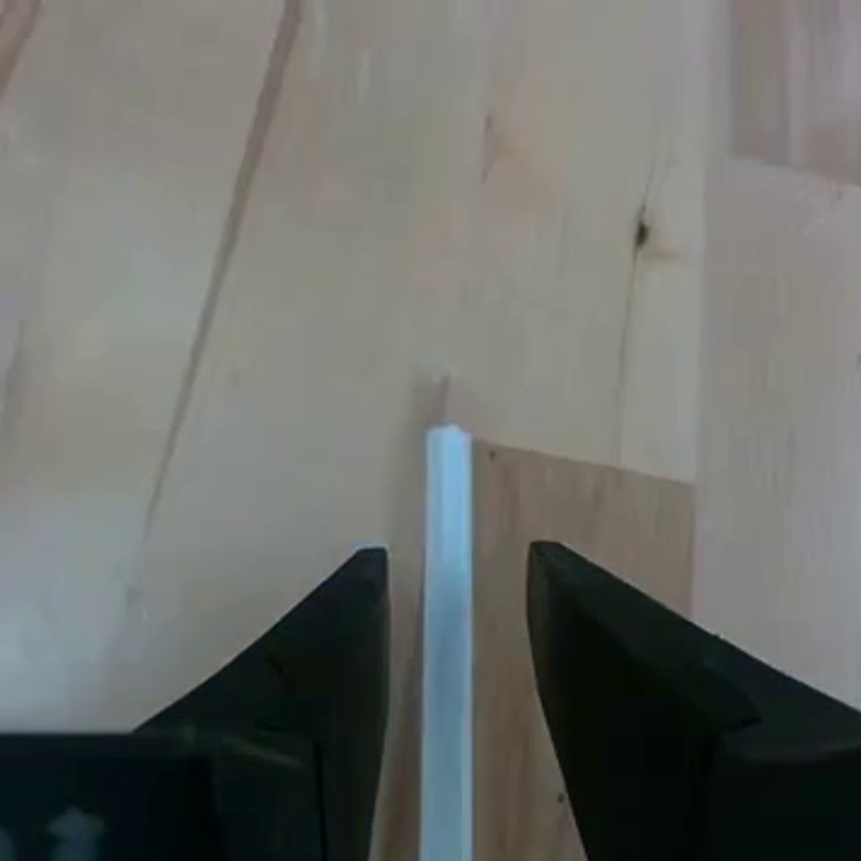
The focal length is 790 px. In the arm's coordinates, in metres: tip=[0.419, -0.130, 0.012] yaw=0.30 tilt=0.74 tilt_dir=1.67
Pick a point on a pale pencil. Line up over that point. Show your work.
Pale pencil: pixel (446, 654)
Going straight down, the gripper lands at: (435, 593)
Gap right in the image ≈ 0.001 m
Gap up in the image ≈ -0.009 m
Image right, in the arm's axes = (cos(yaw), sin(yaw)) = (cos(0.30), sin(0.30)) = (0.955, 0.296)
Image up, in the arm's axes = (-sin(yaw), cos(yaw)) = (-0.296, 0.955)
Move = gap right * image right + gap up * image up = 0.001 * (0.955, 0.296) + (-0.009) * (-0.296, 0.955) = (0.004, -0.008) m
Target = tip + move = (0.419, -0.130) + (0.004, -0.008) = (0.423, -0.138) m
Distance to move = sqrt(0.004^2 + (-0.008)^2) = 0.009 m
Lined up to begin with (within 0.02 m)? 0.009 < 0.02, so yes
